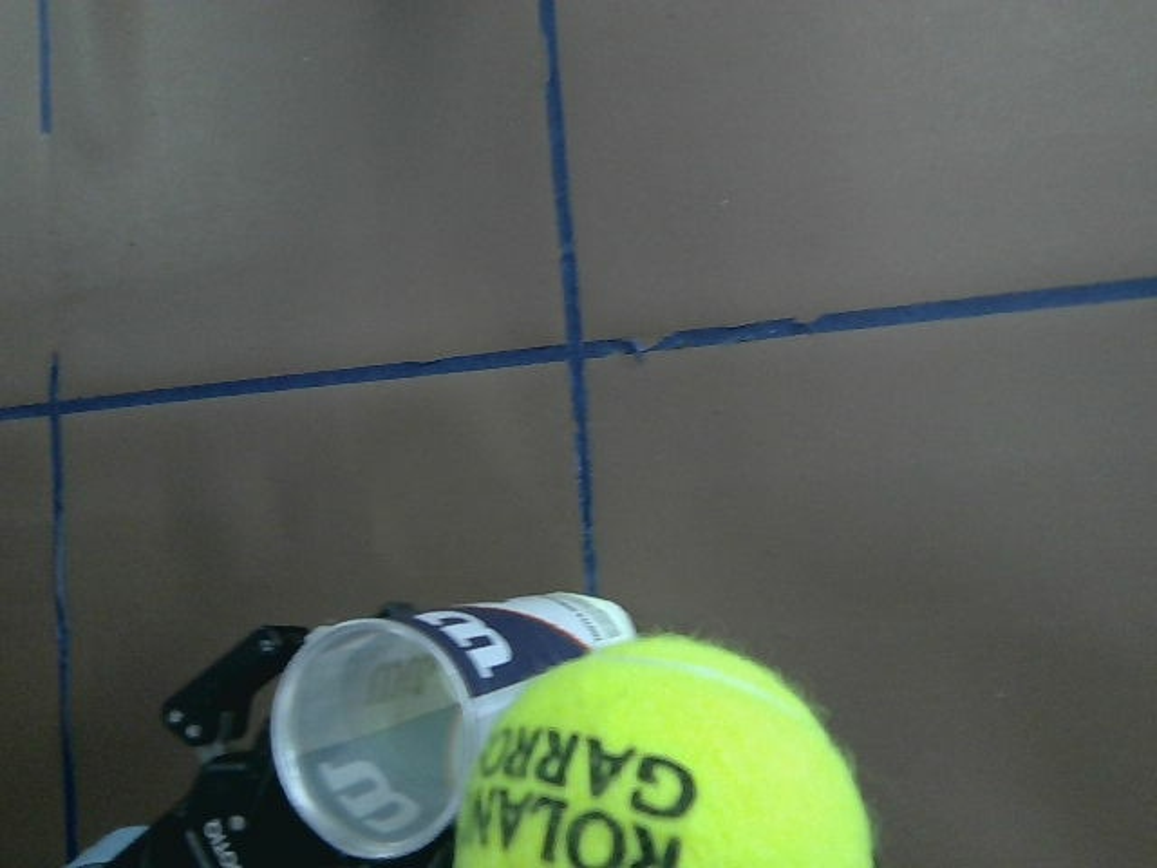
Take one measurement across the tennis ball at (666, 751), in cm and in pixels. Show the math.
Physical span ≈ 6.0 cm
Edges: (483, 751), (839, 751)
Span in the image = 839 − 483 = 356 px
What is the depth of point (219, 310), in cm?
56.4
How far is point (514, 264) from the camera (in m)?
0.500
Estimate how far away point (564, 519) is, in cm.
48.4
